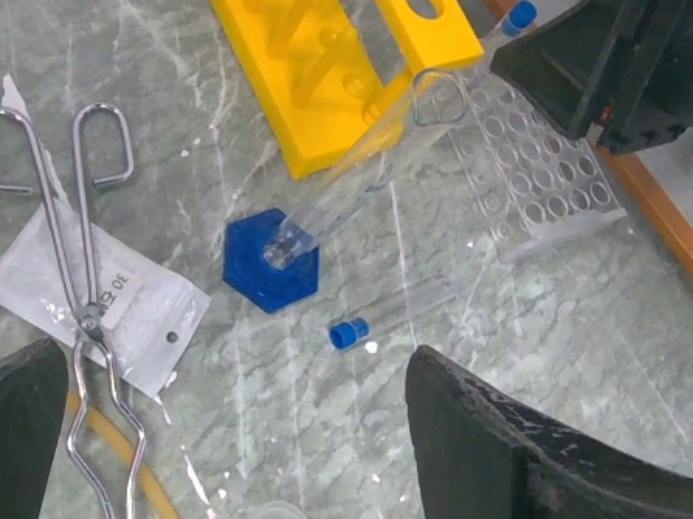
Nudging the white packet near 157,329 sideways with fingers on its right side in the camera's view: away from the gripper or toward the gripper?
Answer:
away from the gripper
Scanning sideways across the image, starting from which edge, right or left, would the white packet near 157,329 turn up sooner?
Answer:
left
